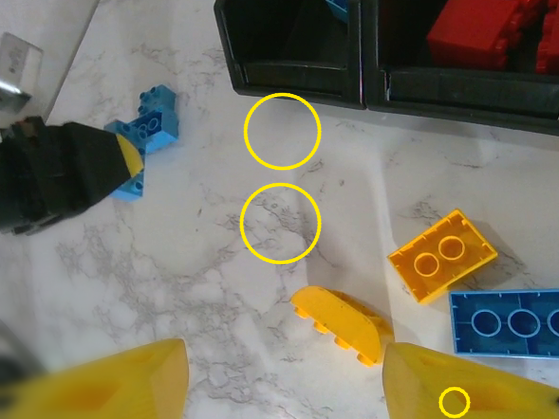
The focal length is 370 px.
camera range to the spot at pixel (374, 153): 26.3 cm
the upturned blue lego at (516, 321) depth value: 17.7 cm
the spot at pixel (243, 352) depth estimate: 27.3 cm
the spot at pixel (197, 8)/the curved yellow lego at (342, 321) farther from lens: The spot at pixel (197, 8)
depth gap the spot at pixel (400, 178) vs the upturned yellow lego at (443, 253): 4.5 cm
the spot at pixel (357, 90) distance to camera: 23.6 cm
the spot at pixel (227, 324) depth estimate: 28.7 cm
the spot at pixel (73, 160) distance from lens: 25.4 cm
